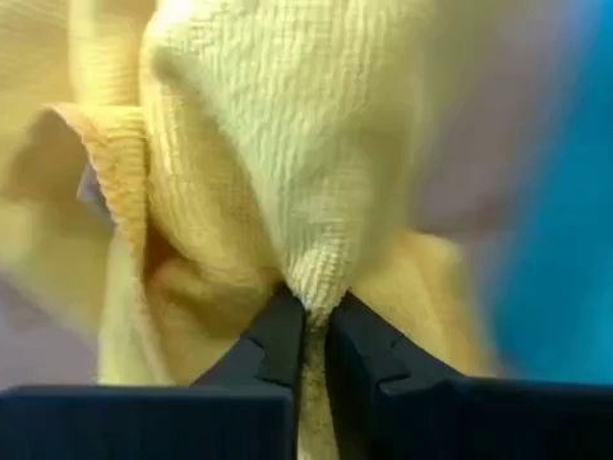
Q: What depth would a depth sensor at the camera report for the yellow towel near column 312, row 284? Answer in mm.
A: Somewhere near 90 millimeters.
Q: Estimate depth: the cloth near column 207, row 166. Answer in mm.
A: Roughly 98 millimeters.
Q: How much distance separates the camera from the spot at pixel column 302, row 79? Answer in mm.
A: It's about 90 millimeters away.
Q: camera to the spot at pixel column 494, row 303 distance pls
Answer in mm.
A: About 152 millimeters.
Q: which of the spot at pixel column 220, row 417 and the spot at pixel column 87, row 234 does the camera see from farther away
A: The spot at pixel column 87, row 234 is the more distant one.
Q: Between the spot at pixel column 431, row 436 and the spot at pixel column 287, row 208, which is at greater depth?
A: The farther one is the spot at pixel column 287, row 208.
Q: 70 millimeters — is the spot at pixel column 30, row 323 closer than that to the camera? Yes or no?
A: No
